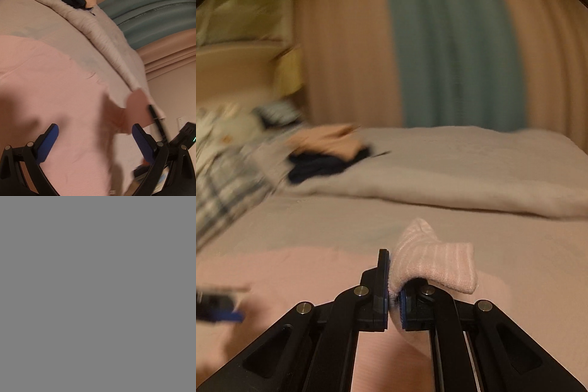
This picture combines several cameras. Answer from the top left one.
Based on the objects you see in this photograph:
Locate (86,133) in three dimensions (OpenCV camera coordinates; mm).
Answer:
(-28, 87, 215)

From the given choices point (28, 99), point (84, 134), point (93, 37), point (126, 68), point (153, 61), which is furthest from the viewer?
point (153, 61)

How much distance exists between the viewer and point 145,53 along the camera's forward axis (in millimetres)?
1026

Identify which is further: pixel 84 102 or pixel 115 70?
pixel 115 70

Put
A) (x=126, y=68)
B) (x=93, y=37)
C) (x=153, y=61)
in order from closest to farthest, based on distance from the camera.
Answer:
(x=93, y=37)
(x=126, y=68)
(x=153, y=61)

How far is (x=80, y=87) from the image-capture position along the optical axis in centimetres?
24.9

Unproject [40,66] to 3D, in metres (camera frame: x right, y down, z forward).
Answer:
(-0.127, -0.069, 0.169)

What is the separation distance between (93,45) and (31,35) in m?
0.288

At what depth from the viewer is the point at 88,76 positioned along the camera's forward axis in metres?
0.290

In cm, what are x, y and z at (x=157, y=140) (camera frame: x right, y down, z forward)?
(73.0, 51.1, 88.6)

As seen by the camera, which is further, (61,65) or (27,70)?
(61,65)

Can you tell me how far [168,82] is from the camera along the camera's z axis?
3.509 feet

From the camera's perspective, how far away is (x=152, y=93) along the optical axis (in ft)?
3.983

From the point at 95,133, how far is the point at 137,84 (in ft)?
1.588

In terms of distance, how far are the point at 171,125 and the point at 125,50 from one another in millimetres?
1017

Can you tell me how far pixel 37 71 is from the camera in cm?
16.1

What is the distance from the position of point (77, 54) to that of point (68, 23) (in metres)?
0.179

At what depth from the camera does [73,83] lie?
0.764 ft

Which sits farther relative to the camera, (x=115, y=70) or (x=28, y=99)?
(x=115, y=70)

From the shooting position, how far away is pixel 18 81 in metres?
0.125

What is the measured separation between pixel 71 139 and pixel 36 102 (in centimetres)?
10.5

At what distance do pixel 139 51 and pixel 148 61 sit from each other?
0.629 feet

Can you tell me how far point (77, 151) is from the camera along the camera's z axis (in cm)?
17.9
